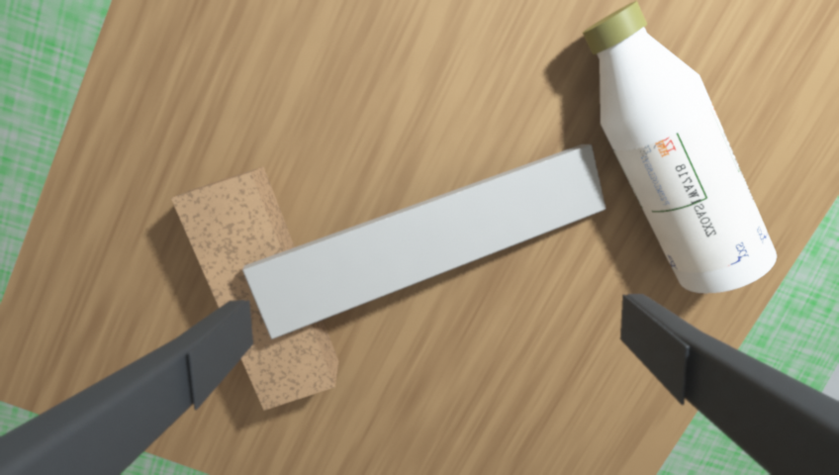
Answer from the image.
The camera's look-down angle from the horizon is 76 degrees.
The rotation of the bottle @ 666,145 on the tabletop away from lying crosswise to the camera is 59 degrees.
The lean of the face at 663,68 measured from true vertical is 63 degrees.
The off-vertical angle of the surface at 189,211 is 90 degrees.
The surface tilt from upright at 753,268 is 88 degrees.
